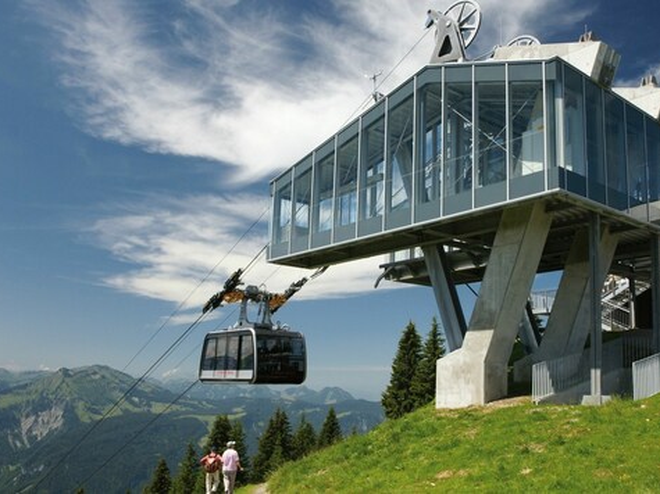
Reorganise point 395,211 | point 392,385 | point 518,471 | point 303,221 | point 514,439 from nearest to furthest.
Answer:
point 518,471 < point 514,439 < point 395,211 < point 303,221 < point 392,385

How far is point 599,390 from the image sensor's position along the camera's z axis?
22.4 m

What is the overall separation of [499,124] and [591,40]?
23.7 ft

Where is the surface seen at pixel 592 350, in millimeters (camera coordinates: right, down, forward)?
(9004, 3549, 23145)

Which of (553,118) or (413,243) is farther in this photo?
(413,243)

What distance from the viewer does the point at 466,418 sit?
72.1 ft

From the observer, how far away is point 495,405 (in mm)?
23306

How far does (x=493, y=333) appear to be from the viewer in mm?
24490

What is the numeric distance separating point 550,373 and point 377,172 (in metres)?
11.0

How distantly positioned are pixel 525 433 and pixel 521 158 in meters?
9.83

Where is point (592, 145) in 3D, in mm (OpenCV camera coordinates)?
(9494, -3692, 24403)

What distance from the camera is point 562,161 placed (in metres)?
22.6

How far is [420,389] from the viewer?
6581 cm

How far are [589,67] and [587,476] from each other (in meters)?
17.2

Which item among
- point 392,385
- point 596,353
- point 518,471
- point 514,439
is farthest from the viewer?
point 392,385

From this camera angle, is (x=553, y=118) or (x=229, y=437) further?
(x=229, y=437)

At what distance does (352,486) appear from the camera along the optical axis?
1757 centimetres

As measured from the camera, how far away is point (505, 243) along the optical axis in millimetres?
24950

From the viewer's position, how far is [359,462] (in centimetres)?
2021

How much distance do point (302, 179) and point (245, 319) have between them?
8.38 meters

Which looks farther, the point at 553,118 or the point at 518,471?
the point at 553,118

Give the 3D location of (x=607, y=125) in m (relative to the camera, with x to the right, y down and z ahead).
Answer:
(10.56, -4.62, 25.64)

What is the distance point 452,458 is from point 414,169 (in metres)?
12.8
